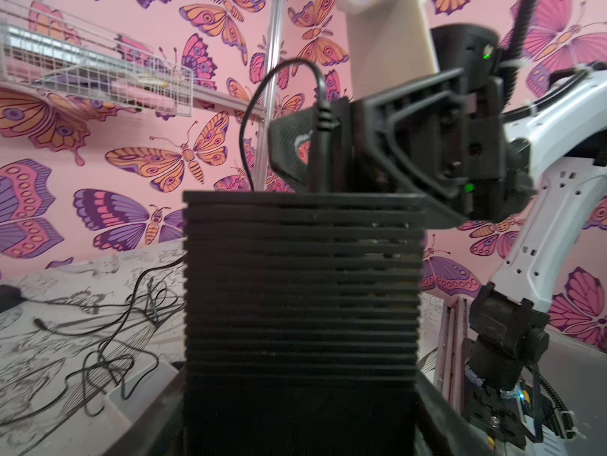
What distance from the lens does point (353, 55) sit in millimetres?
152

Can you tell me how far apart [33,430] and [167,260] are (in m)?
0.399

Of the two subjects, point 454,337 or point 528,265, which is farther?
point 454,337

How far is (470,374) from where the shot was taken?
0.413 metres

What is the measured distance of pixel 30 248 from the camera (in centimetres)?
49.5

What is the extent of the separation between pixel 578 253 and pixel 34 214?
3.735 feet

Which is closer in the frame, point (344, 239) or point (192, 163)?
point (344, 239)

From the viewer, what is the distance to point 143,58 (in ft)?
1.884

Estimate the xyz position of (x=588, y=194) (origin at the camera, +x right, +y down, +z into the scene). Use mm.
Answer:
(355, -40, 327)

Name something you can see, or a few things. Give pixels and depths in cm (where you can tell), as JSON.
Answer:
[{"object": "plug", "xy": [322, 158]}, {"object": "black ribbed switch", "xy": [303, 295], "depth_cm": 6.8}]

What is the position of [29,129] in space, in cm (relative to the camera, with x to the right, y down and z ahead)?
(-50.7, -17.1, 45.4)

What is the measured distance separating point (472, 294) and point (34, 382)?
2.845 ft

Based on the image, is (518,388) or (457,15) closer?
(518,388)

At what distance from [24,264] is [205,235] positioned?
67.9cm

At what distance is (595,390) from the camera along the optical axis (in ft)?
1.502

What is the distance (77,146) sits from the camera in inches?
20.46

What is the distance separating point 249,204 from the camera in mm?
66

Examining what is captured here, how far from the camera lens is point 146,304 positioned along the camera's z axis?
457mm
